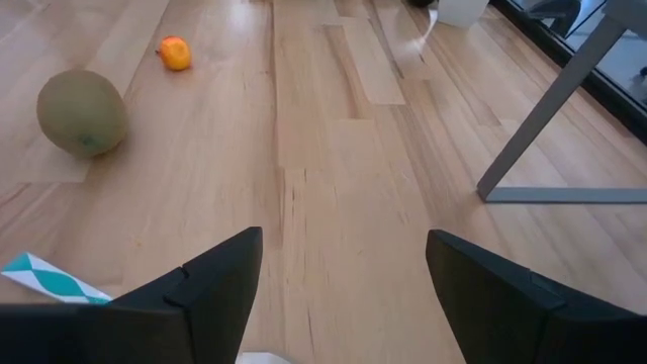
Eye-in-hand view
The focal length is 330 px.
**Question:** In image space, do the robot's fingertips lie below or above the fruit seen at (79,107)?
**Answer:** below

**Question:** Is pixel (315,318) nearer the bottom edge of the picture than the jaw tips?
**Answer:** yes

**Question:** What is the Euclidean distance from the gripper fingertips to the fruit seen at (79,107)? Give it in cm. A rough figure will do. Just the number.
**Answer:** 21

